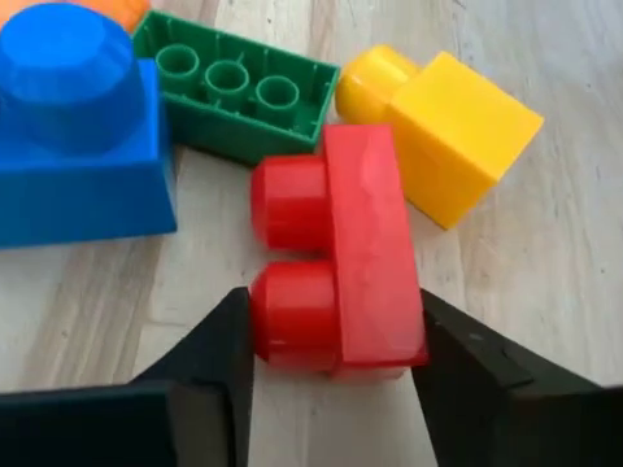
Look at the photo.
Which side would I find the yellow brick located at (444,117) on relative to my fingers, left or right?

My answer: right.

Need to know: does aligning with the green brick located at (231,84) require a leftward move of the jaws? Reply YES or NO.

YES.

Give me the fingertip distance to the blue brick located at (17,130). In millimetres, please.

Close to 84 millimetres.

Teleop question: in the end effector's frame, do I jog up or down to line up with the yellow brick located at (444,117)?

Shift up.

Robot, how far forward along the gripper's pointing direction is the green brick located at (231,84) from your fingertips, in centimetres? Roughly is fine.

About 4 centimetres along the axis.

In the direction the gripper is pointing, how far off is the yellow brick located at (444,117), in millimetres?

Still 25 millimetres.

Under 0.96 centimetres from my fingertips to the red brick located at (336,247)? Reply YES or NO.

NO.

